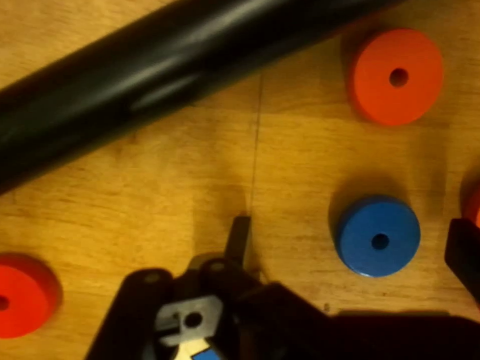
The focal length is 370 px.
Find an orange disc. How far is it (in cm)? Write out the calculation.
Position in the image: (394, 84)
Edge pixels: (371, 120), (423, 34)
Span in the image = √((423 - 371)² + (120 - 34)²) = 100 px
True span ≈ 3.6 cm
Distance from the camera = focal length × true span / span in the image = 370 × 3.6 / 100 = 13.3 cm
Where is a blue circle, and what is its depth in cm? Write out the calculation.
Position in the image: (377, 240)
Edge pixels: (337, 228), (419, 244)
Span in the image = √((419 - 337)² + (244 - 228)²) = 84 px
True span ≈ 3.6 cm
Distance from the camera = focal length × true span / span in the image = 370 × 3.6 / 84 = 15.9 cm
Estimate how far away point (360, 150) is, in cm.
15.6
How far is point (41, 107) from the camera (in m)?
0.10
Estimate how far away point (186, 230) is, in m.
0.16
